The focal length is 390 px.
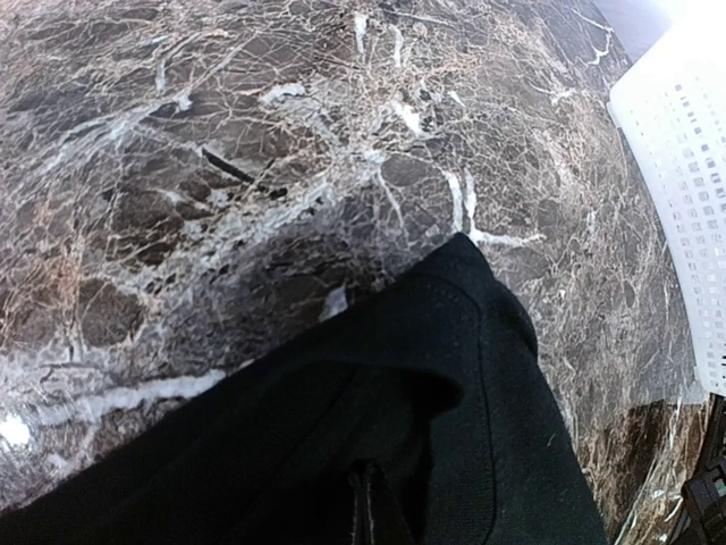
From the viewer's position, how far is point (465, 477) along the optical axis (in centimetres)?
10.6

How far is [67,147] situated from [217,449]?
8.6 cm

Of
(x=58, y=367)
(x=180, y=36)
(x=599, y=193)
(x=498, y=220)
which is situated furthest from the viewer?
(x=599, y=193)

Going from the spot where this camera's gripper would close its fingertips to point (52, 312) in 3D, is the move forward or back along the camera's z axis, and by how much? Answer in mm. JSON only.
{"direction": "back", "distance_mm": 19}

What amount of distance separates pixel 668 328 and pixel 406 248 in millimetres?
243

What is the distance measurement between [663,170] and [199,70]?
0.286 m

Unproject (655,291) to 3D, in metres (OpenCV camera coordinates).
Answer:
(0.209, 0.012, 0.213)

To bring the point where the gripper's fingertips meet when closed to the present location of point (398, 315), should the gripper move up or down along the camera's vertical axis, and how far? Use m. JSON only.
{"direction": "up", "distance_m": 0.042}

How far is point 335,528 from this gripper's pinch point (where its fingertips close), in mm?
30

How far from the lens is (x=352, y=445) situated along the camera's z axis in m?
0.098

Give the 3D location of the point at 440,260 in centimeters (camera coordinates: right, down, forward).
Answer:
(2.8, -0.4, 12.4)

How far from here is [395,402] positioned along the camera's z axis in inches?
4.24

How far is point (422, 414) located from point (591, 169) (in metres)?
0.175

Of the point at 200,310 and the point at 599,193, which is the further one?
the point at 599,193

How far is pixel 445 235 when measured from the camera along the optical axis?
5.07 inches

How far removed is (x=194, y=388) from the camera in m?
0.086

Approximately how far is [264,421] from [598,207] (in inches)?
7.91

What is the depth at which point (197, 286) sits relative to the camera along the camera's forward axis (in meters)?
0.091

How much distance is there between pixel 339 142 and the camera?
0.381 ft

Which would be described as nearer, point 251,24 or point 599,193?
point 251,24

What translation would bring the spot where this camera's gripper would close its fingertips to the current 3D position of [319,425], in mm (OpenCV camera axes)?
(-11, -15, 3)

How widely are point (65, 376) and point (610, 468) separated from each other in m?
0.240

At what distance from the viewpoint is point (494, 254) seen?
0.138 meters

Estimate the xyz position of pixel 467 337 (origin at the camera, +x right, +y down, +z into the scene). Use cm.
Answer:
(3.7, 2.1, 12.1)

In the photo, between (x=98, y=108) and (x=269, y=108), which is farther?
(x=269, y=108)

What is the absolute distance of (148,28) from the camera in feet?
0.304

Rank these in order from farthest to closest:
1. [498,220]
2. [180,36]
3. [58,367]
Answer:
[498,220], [180,36], [58,367]
